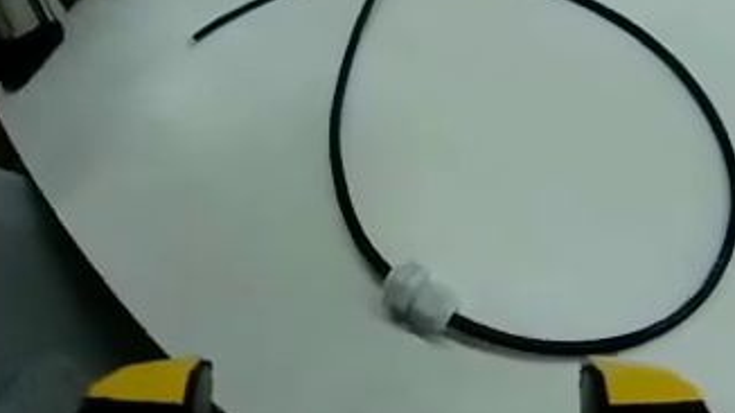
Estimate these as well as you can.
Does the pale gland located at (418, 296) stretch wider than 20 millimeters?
Yes
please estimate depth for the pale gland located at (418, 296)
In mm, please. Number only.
192
